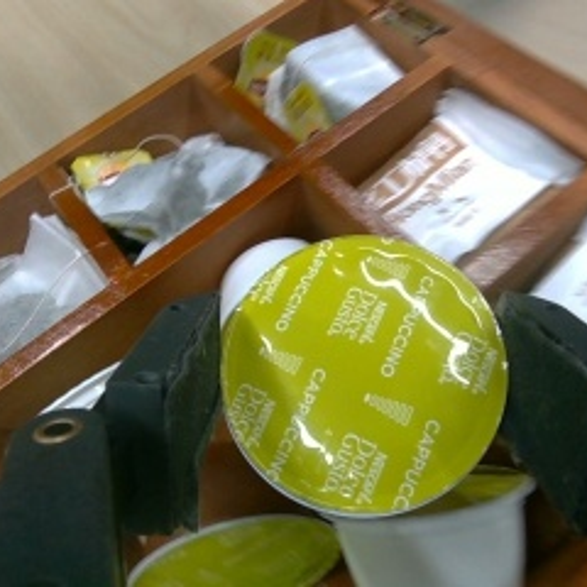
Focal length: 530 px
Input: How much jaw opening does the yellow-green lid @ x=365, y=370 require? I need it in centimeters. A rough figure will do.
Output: Roughly 5 cm.
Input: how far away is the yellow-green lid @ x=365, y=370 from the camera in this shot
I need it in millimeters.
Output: It's roughly 88 mm from the lens.
